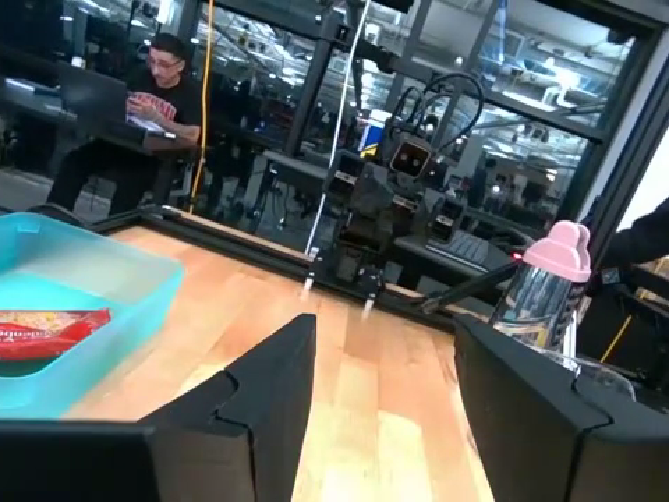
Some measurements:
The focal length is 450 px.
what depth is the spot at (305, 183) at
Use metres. Approx. 1.208 metres
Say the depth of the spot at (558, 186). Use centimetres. Approx. 353.8 centimetres
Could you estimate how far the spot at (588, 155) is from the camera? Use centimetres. Approx. 348.7 centimetres
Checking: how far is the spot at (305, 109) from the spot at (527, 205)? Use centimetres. Approx. 282.7 centimetres
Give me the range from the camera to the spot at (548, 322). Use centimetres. Approx. 60.6 centimetres
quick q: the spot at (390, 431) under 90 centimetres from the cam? Yes
